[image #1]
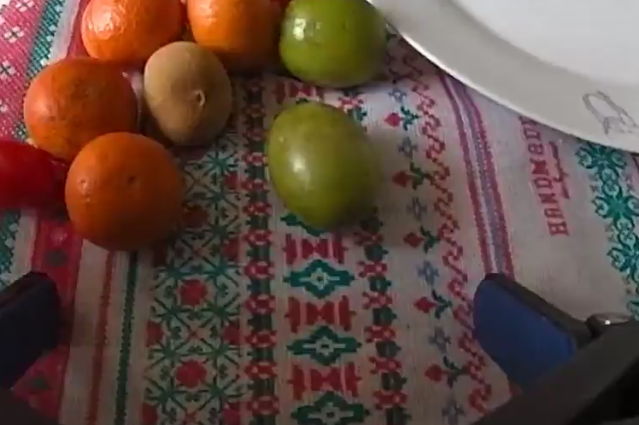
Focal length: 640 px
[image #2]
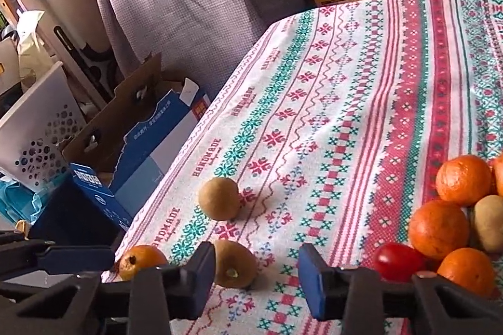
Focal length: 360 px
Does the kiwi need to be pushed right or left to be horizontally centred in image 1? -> right
